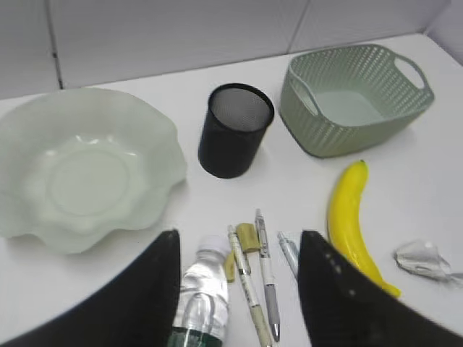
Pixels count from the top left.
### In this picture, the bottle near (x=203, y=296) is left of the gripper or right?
I'd say left.

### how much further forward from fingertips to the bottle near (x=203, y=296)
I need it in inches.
The bottle near (x=203, y=296) is 6.4 in ahead.

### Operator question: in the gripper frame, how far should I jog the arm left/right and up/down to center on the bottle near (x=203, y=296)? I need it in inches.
You'd move 1.2 in left and 6.3 in down.

